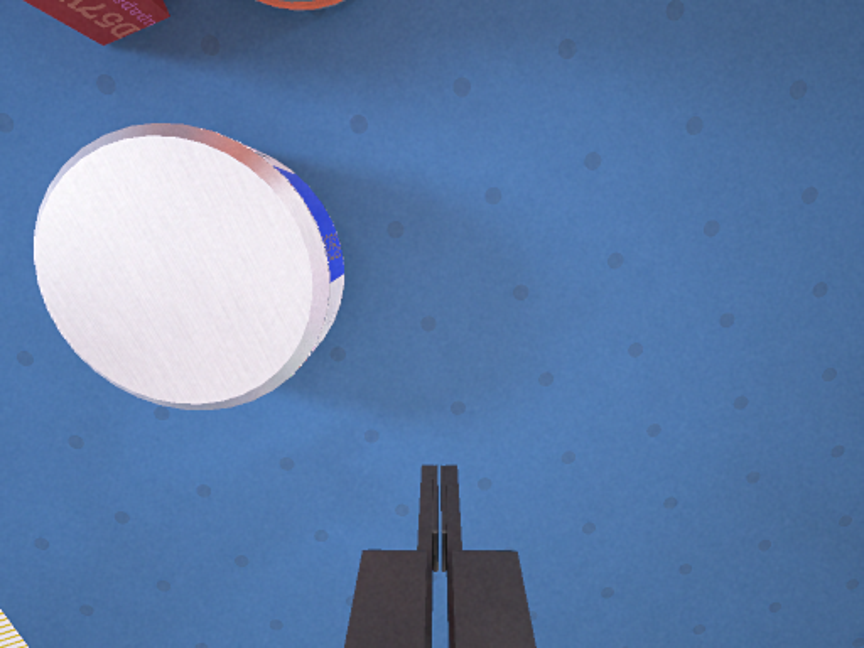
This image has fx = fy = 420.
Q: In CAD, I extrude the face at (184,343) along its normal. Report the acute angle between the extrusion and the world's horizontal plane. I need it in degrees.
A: 90
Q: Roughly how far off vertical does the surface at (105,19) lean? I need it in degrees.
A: 0
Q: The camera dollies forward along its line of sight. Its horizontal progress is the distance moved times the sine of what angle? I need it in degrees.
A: 14
